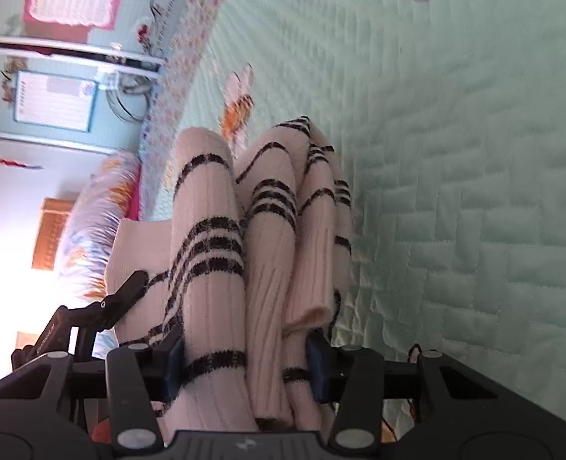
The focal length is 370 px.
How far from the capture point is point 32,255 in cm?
152.8

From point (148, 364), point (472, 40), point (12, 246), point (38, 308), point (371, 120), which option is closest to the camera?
point (148, 364)

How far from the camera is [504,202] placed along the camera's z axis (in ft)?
0.455

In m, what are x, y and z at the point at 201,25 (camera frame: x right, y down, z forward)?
(-0.213, -0.568, 0.898)

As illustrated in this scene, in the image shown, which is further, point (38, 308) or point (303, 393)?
point (38, 308)

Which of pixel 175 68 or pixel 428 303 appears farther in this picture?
pixel 175 68

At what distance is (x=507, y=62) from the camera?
0.448 feet

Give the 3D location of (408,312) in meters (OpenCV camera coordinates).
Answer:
(0.066, 0.042, 0.182)

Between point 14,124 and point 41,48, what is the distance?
63.3cm

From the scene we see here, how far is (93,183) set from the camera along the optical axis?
4.950 ft

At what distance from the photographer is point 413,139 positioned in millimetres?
194

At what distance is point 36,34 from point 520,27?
2.581m

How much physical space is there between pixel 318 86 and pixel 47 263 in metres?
1.731

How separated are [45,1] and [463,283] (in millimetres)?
2540

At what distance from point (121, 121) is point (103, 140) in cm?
21.3

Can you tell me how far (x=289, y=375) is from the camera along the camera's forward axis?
104 mm

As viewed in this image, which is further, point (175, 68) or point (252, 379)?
point (175, 68)

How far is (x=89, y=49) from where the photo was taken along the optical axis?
1949mm

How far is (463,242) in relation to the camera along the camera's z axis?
0.515 feet

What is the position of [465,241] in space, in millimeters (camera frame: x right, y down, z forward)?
(84, 5, 156)

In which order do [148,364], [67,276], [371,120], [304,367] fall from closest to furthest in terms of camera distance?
[148,364]
[304,367]
[371,120]
[67,276]

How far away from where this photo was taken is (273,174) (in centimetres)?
14.1

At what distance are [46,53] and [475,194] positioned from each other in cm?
258.9
